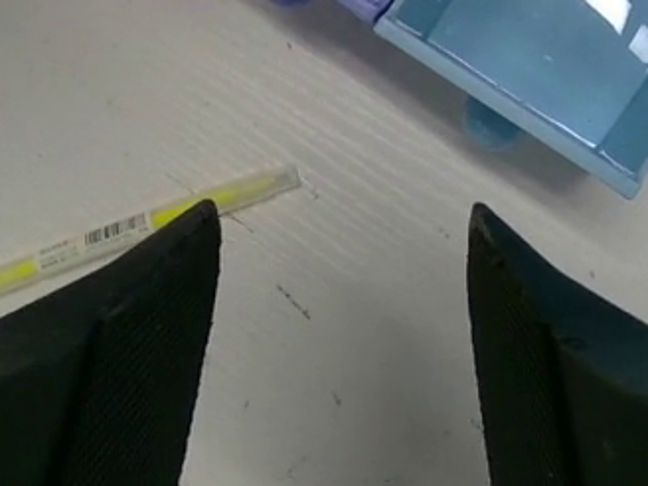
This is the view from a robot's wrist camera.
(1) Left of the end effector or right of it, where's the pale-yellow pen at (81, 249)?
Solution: left
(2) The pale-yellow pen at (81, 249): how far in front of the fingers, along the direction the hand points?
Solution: 6.4 centimetres
